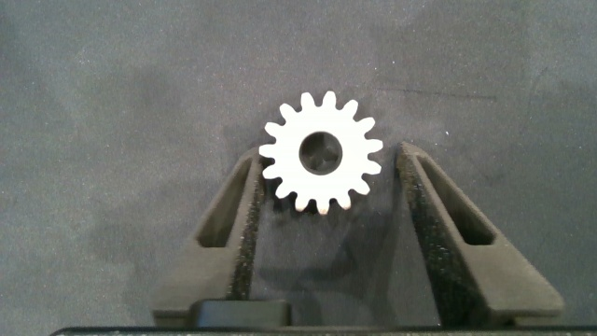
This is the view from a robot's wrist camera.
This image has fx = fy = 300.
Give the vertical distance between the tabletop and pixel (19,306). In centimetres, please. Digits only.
0.0
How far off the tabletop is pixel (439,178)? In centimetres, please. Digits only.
3.1
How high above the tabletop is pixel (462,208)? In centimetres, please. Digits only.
4.1
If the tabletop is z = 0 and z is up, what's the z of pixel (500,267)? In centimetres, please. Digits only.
5.9
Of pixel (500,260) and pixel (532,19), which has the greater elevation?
pixel (500,260)
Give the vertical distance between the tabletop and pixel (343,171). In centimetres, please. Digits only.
2.6
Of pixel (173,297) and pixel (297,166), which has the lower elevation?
pixel (297,166)
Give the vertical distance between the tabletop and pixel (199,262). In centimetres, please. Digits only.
6.0
